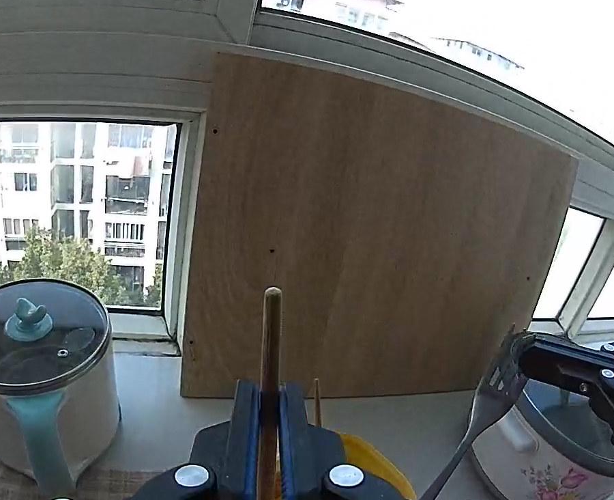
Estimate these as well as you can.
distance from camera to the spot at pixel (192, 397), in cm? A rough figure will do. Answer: 51 cm
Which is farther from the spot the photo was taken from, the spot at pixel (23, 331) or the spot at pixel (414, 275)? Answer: the spot at pixel (414, 275)
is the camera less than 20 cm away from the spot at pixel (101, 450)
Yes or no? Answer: no
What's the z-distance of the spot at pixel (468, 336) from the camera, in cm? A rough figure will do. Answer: 61 cm
